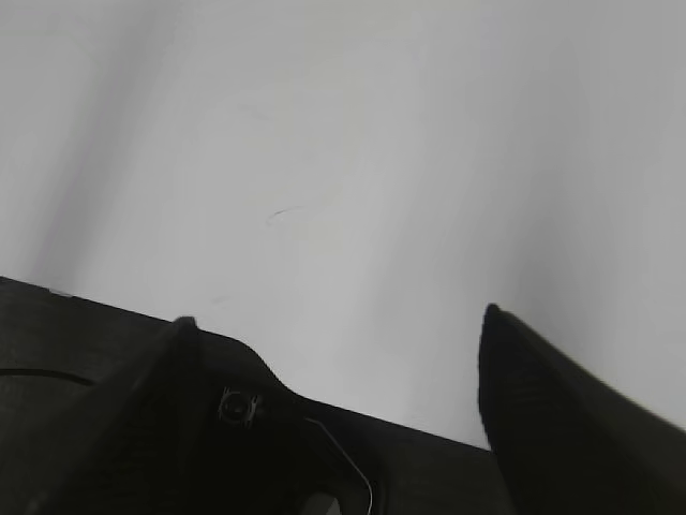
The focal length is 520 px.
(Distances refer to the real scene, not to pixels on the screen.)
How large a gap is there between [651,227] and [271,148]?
268 mm

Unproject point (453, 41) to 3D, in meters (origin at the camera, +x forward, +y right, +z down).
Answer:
(0.396, 0.081, -0.147)

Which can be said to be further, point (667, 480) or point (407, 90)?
point (407, 90)

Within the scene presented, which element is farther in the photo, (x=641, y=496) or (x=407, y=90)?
(x=407, y=90)

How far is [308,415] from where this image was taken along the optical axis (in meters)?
0.35

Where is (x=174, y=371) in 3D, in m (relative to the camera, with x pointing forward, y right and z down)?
(0.100, -0.032, 0.025)

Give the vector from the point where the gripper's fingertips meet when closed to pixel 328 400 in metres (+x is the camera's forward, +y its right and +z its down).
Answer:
(0.229, -0.010, 0.083)

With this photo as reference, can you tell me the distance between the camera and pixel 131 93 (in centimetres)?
41.9

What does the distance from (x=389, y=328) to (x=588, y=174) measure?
0.17 metres

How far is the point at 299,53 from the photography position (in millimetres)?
409

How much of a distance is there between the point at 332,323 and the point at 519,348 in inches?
10.53

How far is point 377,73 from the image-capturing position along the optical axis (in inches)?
15.67

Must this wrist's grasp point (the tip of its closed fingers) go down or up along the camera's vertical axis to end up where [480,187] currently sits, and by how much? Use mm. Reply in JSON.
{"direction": "up", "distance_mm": 61}

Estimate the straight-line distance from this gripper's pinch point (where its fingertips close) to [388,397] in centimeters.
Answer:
24.1

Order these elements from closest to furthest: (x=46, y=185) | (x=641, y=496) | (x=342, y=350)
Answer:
(x=641, y=496)
(x=342, y=350)
(x=46, y=185)

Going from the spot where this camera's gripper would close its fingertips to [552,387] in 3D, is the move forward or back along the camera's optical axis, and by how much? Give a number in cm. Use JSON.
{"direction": "back", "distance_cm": 3.4}

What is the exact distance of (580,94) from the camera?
376 mm

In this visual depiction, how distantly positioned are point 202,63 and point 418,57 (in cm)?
16.9

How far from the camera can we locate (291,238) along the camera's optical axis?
378mm

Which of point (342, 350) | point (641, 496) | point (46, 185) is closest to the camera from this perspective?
point (641, 496)

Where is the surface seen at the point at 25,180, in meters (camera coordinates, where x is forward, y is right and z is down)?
(0.413, -0.249, -0.045)

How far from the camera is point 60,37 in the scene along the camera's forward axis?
0.44 metres

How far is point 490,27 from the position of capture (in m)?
0.40

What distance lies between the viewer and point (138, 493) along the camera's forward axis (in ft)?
0.28

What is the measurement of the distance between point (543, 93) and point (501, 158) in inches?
2.25

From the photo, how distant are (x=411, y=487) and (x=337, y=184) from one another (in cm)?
20.9
